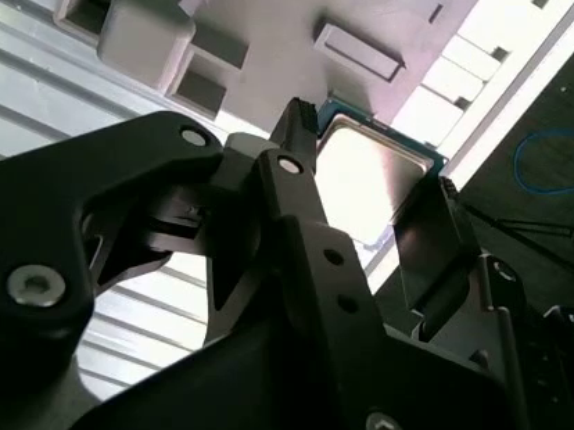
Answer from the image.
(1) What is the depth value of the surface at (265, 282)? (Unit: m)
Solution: approximately 0.094 m
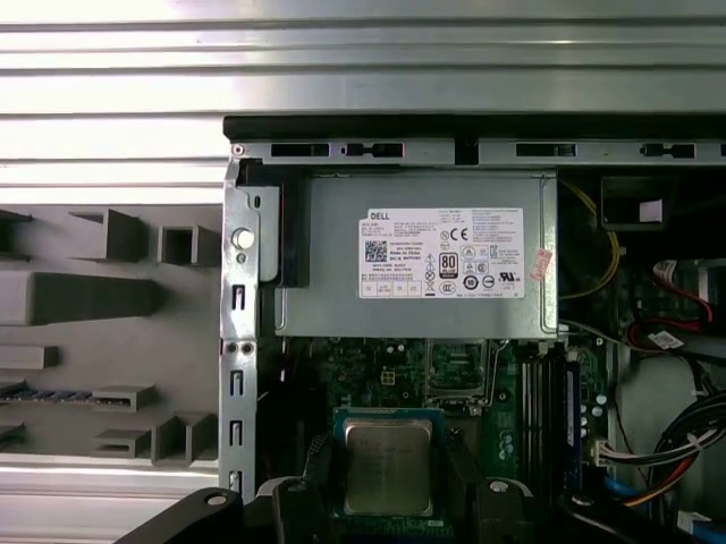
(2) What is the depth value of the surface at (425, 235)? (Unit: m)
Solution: approximately 0.212 m
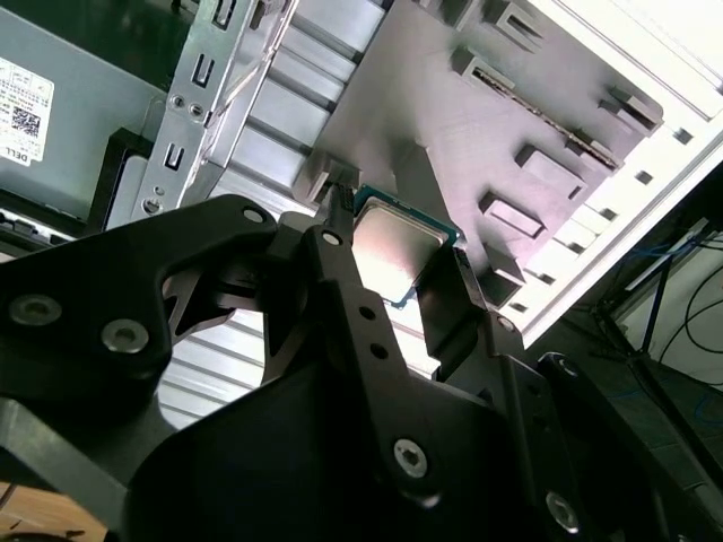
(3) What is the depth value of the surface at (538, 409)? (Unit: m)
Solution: approximately 0.088 m
